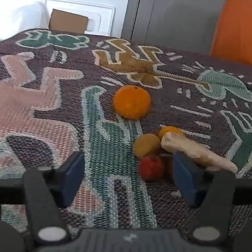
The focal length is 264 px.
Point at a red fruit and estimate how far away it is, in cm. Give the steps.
Pixel: (152, 167)
Endpoints: (149, 155), (153, 181)
Size in the image = √((153 - 149)² + (181 - 155)²) = 26 px
Actual size ≈ 2.3 cm
Distance = focal length · actual size / size in the image = 264 · 2.3 / 26 = 23.4 cm
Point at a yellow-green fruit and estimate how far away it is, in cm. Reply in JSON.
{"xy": [146, 145], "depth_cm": 24.4}
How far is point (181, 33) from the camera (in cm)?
175.3
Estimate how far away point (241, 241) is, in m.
0.053
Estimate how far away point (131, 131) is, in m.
0.281
